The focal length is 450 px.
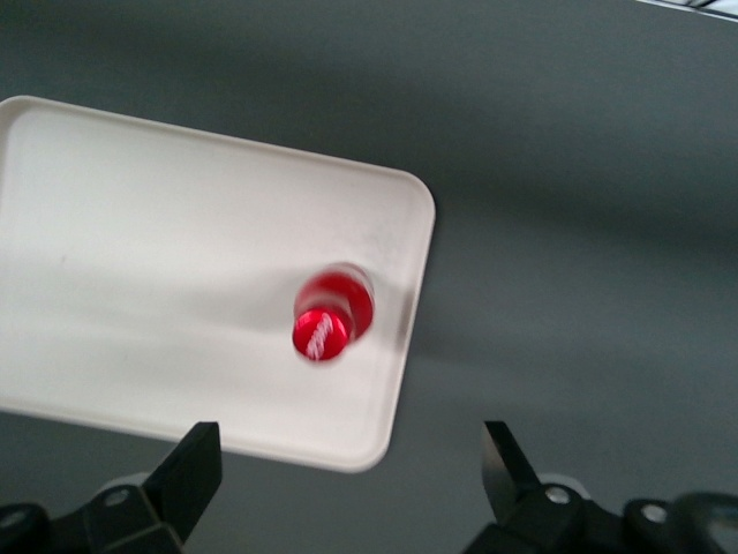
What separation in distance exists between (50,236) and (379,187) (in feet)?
0.940

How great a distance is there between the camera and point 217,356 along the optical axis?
15.44 inches

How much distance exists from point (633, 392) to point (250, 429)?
1.159ft

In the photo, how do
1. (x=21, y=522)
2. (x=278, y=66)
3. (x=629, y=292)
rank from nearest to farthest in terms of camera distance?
(x=21, y=522) → (x=278, y=66) → (x=629, y=292)

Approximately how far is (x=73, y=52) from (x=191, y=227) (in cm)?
17.3

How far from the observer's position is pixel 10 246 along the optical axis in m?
0.377

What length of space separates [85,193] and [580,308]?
445 millimetres

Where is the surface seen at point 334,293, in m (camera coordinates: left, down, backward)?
(0.022, 0.009, -0.247)

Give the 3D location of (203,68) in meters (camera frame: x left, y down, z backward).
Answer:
(0.144, -0.176, -0.372)

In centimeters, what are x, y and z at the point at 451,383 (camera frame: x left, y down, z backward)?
(-7.0, 9.6, -40.3)

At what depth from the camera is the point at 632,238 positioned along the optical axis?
0.397 metres

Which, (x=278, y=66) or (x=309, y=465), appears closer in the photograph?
(x=278, y=66)

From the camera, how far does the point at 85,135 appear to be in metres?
0.372

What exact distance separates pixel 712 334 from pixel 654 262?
89mm

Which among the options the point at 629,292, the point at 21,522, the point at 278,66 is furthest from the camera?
the point at 629,292

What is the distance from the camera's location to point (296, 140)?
1.245 feet

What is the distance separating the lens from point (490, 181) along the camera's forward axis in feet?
1.274

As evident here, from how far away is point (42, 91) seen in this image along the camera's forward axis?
0.369m

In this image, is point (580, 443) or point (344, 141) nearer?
point (344, 141)

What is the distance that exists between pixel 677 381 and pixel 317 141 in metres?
0.395

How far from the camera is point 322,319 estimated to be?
0.697ft

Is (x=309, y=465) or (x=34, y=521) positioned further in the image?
(x=309, y=465)

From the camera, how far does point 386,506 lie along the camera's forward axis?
41.0cm
